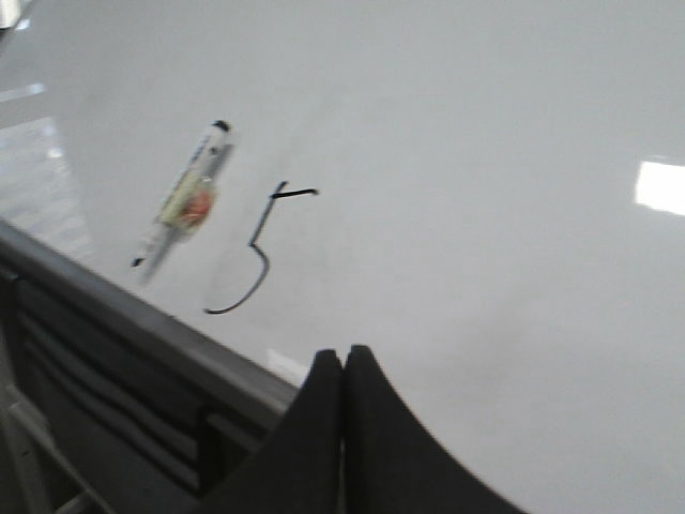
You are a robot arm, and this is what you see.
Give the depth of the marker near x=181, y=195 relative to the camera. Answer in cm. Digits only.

42.3

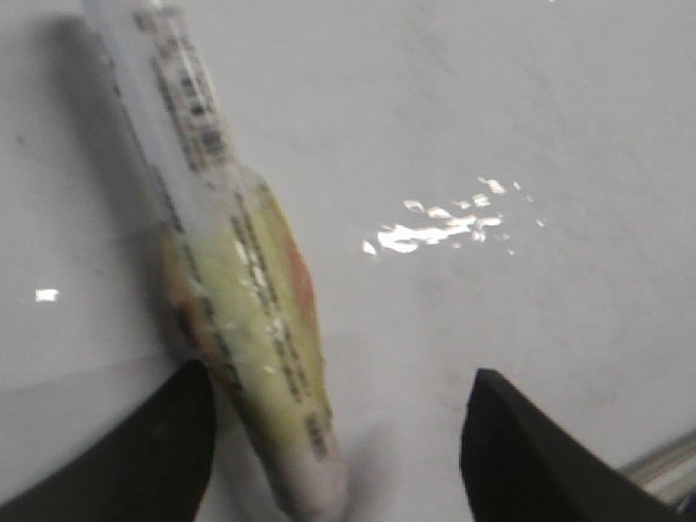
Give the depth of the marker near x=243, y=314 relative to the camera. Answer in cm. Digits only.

9.9

